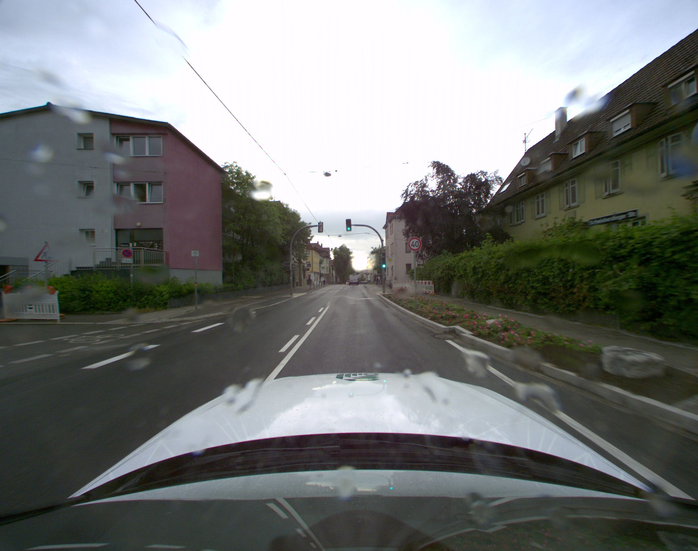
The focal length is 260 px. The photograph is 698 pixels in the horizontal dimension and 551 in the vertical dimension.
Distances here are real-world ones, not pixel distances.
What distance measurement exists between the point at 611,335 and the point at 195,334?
1006cm

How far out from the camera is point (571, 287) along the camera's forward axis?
7.39 meters

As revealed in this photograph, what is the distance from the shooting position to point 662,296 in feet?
16.7

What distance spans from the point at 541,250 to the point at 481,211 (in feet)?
45.3

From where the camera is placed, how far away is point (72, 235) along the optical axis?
14.7m

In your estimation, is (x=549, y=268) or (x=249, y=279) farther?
(x=249, y=279)

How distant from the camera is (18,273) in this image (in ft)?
45.9

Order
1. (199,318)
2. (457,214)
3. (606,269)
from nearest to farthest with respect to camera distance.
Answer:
(606,269) < (199,318) < (457,214)

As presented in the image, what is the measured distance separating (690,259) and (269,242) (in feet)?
94.0

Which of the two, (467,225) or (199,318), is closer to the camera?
(199,318)

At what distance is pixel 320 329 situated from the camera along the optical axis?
24.1 feet

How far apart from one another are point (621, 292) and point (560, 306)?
7.63 ft

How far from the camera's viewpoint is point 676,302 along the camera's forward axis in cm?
489

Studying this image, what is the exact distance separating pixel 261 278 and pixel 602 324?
88.0 ft

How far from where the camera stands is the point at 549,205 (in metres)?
17.7

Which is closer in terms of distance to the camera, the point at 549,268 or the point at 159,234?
the point at 549,268

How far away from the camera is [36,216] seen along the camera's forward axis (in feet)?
47.9

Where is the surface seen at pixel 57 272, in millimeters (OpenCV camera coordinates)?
(-16576, -79, 14619)

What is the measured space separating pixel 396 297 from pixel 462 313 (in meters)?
7.49

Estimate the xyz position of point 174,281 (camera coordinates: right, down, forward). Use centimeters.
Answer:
(-1008, 44, 1465)

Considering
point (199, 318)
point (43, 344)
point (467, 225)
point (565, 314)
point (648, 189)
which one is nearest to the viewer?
point (43, 344)

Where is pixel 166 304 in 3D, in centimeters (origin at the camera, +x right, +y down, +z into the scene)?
(-953, 156, 1329)

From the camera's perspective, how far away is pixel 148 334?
7.49 metres
